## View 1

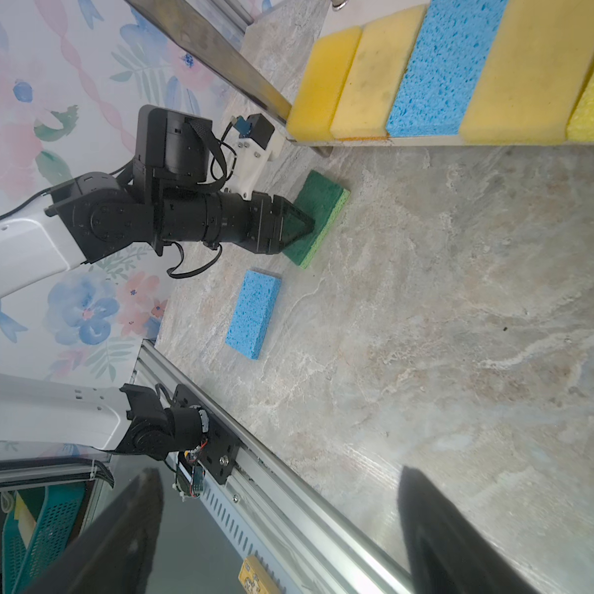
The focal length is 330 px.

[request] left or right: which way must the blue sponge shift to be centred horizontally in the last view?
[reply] Left.
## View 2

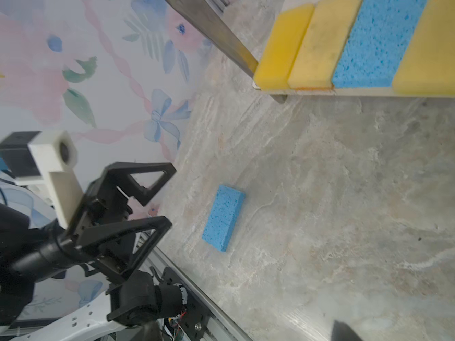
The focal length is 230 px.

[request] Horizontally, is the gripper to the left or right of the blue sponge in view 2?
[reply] Left.
